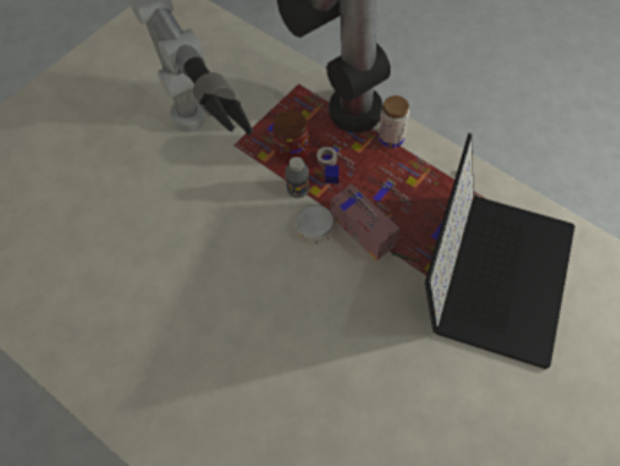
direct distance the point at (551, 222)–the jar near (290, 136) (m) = 0.6
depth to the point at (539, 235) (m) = 1.4
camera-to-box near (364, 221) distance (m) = 1.4
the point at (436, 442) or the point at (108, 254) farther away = point at (108, 254)
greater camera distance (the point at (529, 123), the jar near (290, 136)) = point at (529, 123)
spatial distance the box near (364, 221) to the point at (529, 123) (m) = 1.4
